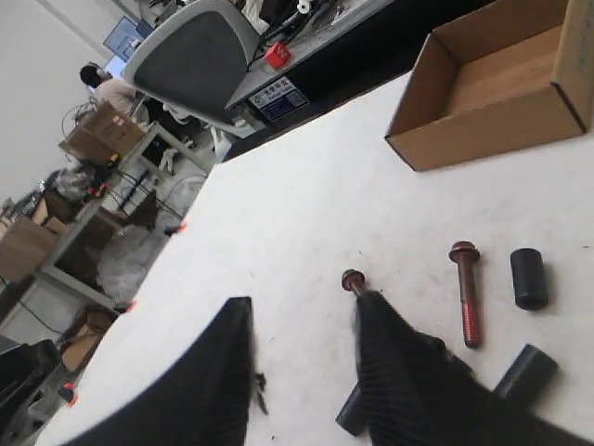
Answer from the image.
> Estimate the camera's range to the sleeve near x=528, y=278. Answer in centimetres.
28.1 cm
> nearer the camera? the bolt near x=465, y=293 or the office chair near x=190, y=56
the bolt
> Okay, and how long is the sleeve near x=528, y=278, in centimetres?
4.0 cm
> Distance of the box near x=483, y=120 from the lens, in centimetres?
37.4 cm
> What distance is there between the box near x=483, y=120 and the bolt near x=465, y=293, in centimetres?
14.7 cm
